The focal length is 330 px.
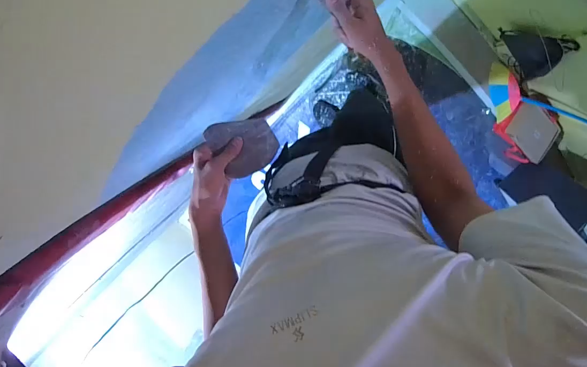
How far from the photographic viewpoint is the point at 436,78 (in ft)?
5.900

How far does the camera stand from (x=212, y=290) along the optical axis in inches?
18.41

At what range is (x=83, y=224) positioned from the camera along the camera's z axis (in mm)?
447

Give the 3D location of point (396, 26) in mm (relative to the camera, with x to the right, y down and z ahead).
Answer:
(609, -933, 1741)

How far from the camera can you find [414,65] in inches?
71.42

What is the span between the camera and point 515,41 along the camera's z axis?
1.269m

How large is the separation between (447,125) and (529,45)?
82.0 centimetres

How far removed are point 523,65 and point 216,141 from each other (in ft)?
5.385

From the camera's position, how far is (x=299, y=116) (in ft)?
6.575

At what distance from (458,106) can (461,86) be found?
0.133 m

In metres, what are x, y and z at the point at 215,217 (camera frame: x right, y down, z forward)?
(-0.118, 0.052, 0.487)

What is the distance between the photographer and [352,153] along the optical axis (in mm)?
496

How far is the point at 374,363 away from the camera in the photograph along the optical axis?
0.593ft

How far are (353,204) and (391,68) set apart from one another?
20.9cm

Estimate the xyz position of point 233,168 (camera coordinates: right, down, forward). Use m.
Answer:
(-0.096, -0.023, 0.522)

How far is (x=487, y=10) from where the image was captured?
1.339m

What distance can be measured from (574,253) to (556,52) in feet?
4.228
